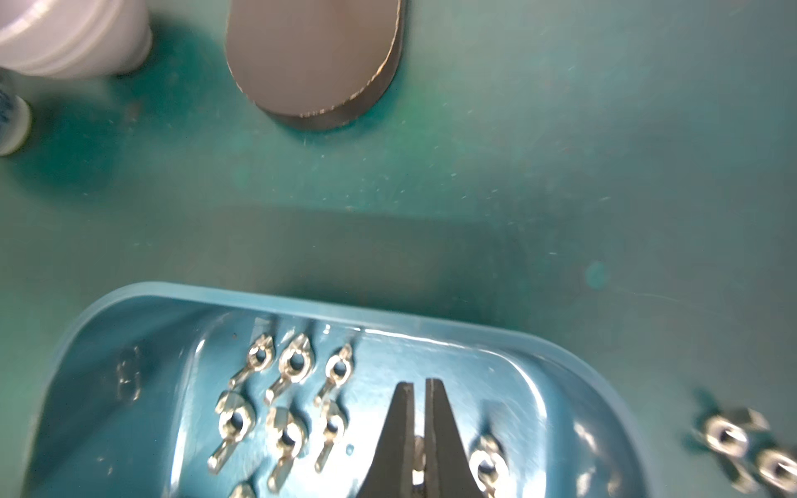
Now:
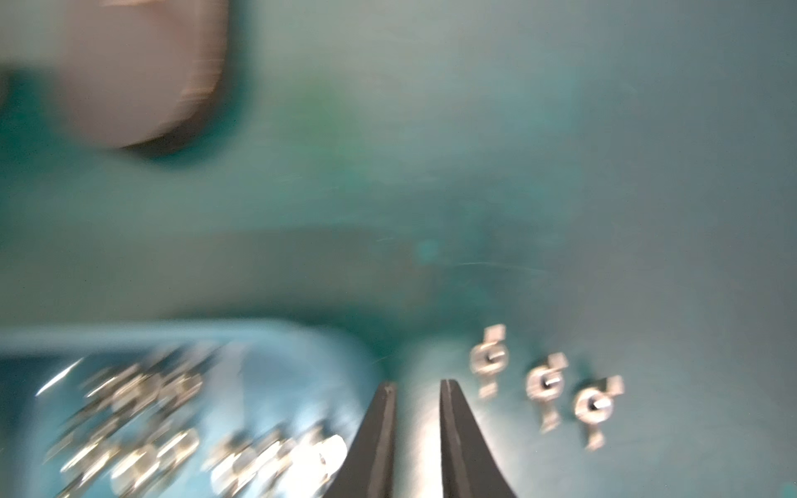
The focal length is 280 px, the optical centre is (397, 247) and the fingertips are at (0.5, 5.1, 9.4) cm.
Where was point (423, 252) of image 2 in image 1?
[594, 274]
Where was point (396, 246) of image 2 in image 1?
[563, 263]
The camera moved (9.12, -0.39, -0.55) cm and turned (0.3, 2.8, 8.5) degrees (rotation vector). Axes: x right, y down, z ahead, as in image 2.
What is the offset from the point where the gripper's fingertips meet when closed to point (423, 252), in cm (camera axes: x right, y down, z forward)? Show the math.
Match in image 1: (594, 274)
Lens distortion: small
With the camera's turn undone = (594, 274) rotated by (-0.3, -2.8, -8.5) degrees = (576, 247)
Disparity in x = 576 - 423 = 153 px
Pixels from centre = 576 - 397 = 179 px
Depth = (focal length × move right - pixels from centre × move ahead) / disparity = (280 × 9.12 - 179 × (-0.55)) / 153 = (2553.6 - (-98.45)) / 153 = 2652.05 / 153 = 17.3 cm
Right of the camera = (x - centre x) × depth / focal length = (423 - 397) × 17.3 / 280 = 1.6 cm
Down from the camera = (y - centre y) × depth / focal length = (252 - 247) × 17.3 / 280 = 0.3 cm
Offset = (right, down, depth) - fingertips = (1.6, 0.3, 17.3) - (0.5, 5.1, 9.4) = (1.1, -4.8, 7.9) cm
Would closing now pinch that exact spot? no
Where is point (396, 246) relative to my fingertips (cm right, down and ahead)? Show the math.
Match in image 1: (563, 263)
Lens distortion: small
With the camera's turn undone = (563, 263) rotated by (-0.3, -2.8, -8.5) degrees = (546, 241)
Disparity in x = 546 - 396 = 150 px
Pixels from centre = 546 - 397 = 149 px
Depth = (focal length × move right - pixels from centre × move ahead) / disparity = (280 × 9.12 - 149 × (-0.55)) / 150 = (2553.6 - (-81.95)) / 150 = 2635.55 / 150 = 17.6 cm
Right of the camera = (x - centre x) × depth / focal length = (396 - 397) × 17.6 / 280 = -0.1 cm
Down from the camera = (y - centre y) × depth / focal length = (246 - 247) × 17.6 / 280 = -0.1 cm
Offset = (right, down, depth) - fingertips = (-0.1, -0.1, 17.6) - (0.5, 5.1, 9.4) = (-0.6, -5.2, 8.2) cm
Would closing now pinch that exact spot? no
